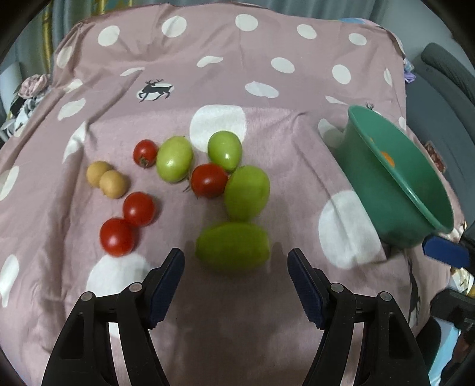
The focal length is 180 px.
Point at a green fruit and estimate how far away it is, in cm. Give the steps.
Position in the image: (248, 188)
Endpoints: (224, 193), (269, 193)
Span in the image = 269 - 224 = 45 px
Actual span ≈ 3.6 cm
Distance = focal length * actual span / span in the image = 180 * 3.6 / 45 = 14.4 cm
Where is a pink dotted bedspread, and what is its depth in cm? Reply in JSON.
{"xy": [259, 74], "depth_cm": 34.4}
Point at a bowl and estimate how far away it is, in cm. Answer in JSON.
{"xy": [370, 164], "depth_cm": 12.7}
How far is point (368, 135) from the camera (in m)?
0.22
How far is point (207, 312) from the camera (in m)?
0.11
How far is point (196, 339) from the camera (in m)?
0.10
